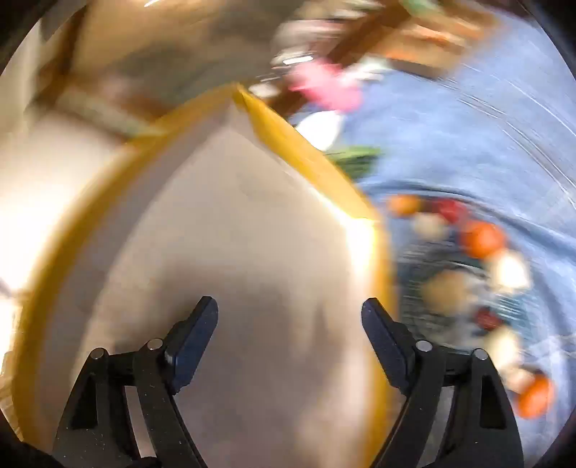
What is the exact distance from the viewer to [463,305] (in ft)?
0.41

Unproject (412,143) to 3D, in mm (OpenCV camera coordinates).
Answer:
(158, -121, 225)

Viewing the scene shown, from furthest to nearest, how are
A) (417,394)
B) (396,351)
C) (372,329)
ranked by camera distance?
1. (372,329)
2. (396,351)
3. (417,394)

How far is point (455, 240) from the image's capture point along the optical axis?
14.9 centimetres

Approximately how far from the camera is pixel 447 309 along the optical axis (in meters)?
0.13

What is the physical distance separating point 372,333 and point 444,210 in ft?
0.48

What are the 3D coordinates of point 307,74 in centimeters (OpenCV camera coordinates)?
(4.5, -34.9, 37.0)

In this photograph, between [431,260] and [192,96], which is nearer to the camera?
[431,260]

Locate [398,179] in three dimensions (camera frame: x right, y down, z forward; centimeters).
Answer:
(12.3, -6.6, 21.4)

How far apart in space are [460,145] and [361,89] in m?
0.33

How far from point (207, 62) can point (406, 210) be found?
1.37m

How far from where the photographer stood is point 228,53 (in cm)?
87.2

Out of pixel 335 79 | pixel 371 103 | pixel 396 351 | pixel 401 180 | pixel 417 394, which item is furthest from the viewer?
pixel 335 79

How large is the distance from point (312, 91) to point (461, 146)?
0.36 m

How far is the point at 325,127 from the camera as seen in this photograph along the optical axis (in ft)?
1.19

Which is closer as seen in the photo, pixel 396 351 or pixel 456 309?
pixel 396 351

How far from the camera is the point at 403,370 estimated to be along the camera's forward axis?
61 mm

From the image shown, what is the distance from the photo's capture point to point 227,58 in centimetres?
87.9

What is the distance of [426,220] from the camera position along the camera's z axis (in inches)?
7.10

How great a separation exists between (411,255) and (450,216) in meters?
0.05

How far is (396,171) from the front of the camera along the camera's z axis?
208 millimetres

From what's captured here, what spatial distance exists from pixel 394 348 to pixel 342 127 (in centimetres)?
41.0

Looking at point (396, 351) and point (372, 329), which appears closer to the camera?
point (396, 351)
